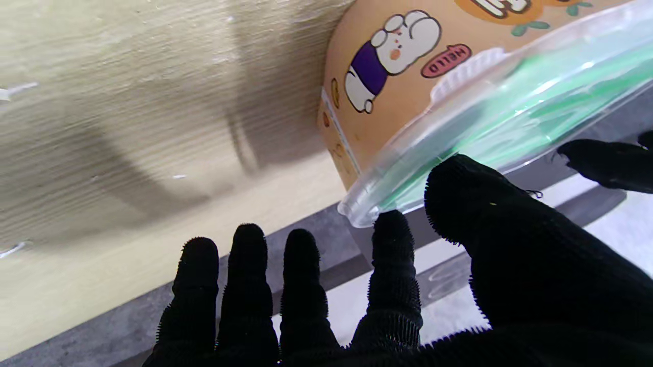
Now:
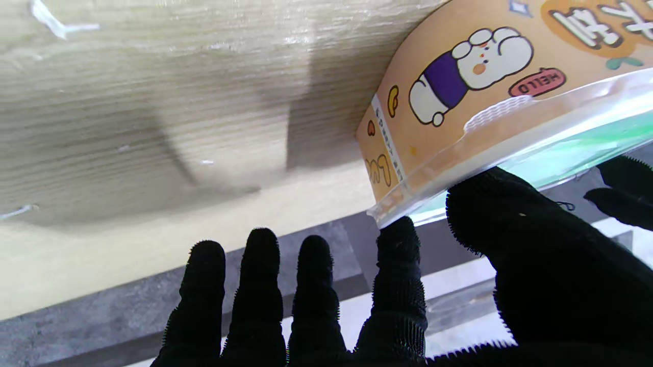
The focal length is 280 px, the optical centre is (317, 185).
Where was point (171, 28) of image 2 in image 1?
[102, 71]
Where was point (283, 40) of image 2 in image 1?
[212, 61]
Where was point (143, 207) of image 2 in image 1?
[131, 226]
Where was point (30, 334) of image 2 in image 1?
[59, 356]
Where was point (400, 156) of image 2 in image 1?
[350, 144]
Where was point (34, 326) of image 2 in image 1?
[61, 348]
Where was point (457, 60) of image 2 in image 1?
[376, 48]
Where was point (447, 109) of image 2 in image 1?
[374, 96]
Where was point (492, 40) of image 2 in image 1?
[403, 24]
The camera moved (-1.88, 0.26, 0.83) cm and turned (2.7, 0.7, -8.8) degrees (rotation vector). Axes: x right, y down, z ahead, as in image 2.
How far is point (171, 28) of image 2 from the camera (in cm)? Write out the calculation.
In image 1: (102, 71)
Lens distortion: small
With the camera's turn undone = (102, 71) rotated by (-2.7, -0.7, 8.8) degrees = (120, 54)
Shift in x = 120 - 171 = -51 px
Pixels from centre = 120 - 317 = -197 px
Depth = (focal length * move right - pixels from centre * move ahead) / shift = (280 * (-1.88) - (-197) * 0.83) / (-51) = (-526.4 - (-163.51)) / (-51) = -362.89 / (-51) = 7.1 cm
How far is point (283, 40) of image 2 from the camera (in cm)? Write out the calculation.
In image 1: (212, 61)
Lens distortion: small
With the camera's turn undone = (212, 61) rotated by (-2.7, -0.7, 8.8) degrees = (229, 61)
Shift in x = 229 - 283 = -54 px
Pixels from centre = 229 - 317 = -88 px
Depth = (focal length * move right - pixels from centre * move ahead) / shift = (280 * (-1.88) - (-88) * 0.83) / (-54) = (-526.4 - (-73.04)) / (-54) = -453.36 / (-54) = 8.4 cm
